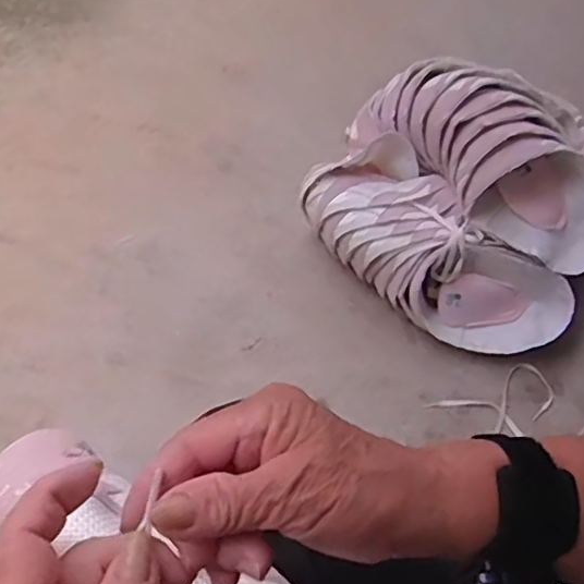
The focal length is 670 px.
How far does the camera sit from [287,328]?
40.19 inches

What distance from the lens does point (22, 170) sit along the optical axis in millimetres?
1230

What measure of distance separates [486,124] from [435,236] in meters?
0.162

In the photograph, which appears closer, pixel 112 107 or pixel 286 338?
pixel 286 338

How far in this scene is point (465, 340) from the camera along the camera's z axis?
3.124 ft

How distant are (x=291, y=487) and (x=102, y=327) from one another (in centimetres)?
83.5

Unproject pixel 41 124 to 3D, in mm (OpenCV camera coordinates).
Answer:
(-458, -308, 1302)

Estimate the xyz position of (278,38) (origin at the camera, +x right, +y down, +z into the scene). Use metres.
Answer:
(-0.024, -0.531, 1.435)

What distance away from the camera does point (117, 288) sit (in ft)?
3.503

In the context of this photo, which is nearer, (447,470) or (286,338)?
(447,470)

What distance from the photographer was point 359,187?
3.156 ft

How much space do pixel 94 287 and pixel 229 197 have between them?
26.5 centimetres

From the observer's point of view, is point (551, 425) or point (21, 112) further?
point (21, 112)

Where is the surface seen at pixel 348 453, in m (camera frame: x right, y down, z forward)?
(0.023, 0.064, 0.260)

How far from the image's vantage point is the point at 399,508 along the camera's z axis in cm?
25.5

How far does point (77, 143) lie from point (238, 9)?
1.644 ft

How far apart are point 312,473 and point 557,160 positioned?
763 millimetres

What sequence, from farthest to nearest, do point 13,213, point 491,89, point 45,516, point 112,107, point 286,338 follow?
1. point 112,107
2. point 13,213
3. point 286,338
4. point 491,89
5. point 45,516

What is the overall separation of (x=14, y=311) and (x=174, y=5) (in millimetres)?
795

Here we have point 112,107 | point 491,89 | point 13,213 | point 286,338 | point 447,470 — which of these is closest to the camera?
point 447,470

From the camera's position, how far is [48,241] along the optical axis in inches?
44.38

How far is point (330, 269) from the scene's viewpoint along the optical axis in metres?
1.087

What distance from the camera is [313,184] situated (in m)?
1.021
